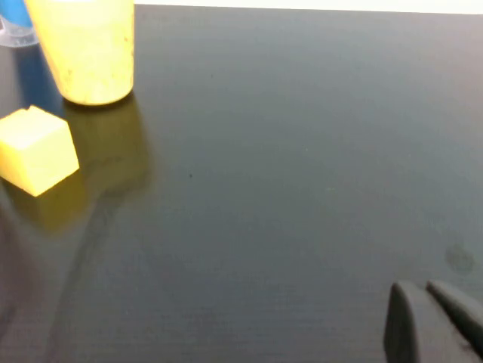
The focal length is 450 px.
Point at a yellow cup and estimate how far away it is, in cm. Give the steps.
Location: (87, 48)
Edges: (43, 53), (133, 53)
Apparent size = 133 − 43 = 90 px
Actual size ≈ 6.9 cm
Depth = focal length × actual size / apparent size = 450 × 6.9 / 90 = 34.5 cm
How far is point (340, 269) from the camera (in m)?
0.26
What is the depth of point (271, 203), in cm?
29.4
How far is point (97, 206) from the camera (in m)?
0.28
